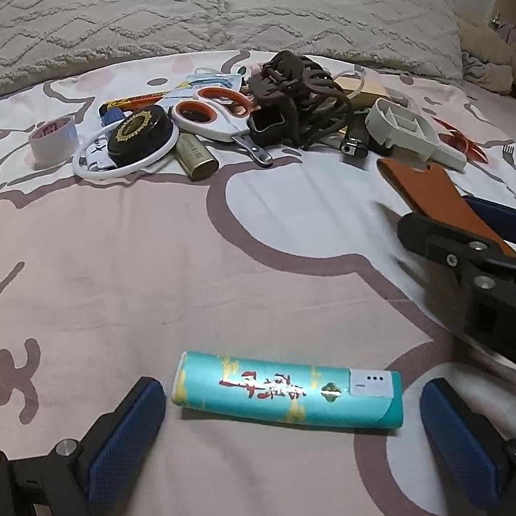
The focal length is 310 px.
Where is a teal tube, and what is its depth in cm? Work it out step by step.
Location: (286, 388)
Edge pixels: (285, 424), (291, 363)
Size in pixels = √((291 - 285)² + (424 - 363)²) = 61 px
True size ≈ 2.0 cm
Distance from the camera = focal length · true size / size in pixels = 310 · 2.0 / 61 = 10.2 cm
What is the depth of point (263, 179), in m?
0.177
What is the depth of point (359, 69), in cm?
35.2
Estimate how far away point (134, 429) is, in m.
0.076
